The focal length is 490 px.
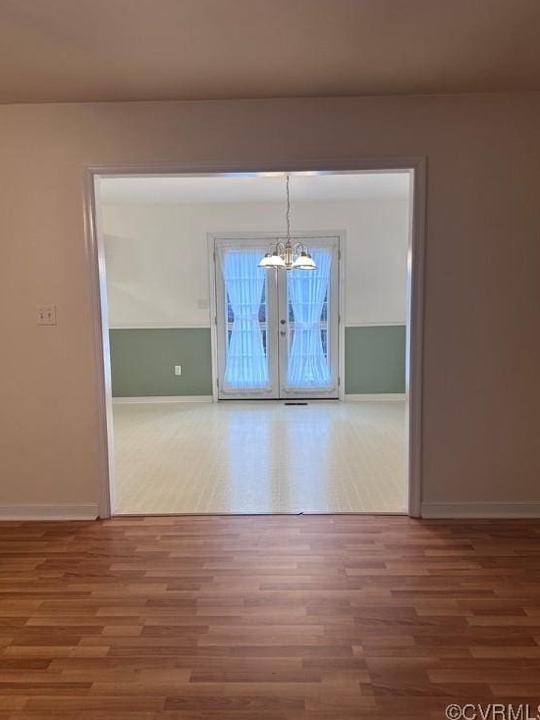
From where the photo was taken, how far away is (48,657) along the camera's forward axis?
71.5 inches

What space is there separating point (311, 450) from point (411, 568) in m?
1.87

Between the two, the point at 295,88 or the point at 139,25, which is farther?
the point at 295,88

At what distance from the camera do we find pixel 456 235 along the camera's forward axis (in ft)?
8.90

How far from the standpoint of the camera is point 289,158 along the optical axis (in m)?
2.69

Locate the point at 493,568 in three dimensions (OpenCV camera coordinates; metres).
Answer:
(1.07, 1.00, 2.34)

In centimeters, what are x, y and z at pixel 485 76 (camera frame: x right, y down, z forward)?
(105, -139, 237)

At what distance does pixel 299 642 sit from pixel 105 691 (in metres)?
0.70

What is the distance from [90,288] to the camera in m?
2.81

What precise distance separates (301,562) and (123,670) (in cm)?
96

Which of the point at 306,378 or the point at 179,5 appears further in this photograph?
the point at 306,378

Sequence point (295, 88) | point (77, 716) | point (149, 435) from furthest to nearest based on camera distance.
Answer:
point (149, 435), point (295, 88), point (77, 716)

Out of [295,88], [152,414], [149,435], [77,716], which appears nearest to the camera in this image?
[77,716]

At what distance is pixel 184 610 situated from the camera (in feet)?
6.76

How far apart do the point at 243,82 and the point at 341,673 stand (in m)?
2.60

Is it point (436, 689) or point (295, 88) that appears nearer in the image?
point (436, 689)

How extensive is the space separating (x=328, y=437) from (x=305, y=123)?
281 centimetres

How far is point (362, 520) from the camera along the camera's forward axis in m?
2.86

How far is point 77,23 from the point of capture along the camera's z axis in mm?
1864

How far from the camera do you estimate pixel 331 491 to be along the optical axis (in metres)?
3.27

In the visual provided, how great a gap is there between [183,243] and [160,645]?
5.02 meters

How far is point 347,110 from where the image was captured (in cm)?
265

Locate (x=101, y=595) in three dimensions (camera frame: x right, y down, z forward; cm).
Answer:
(-75, 105, 219)
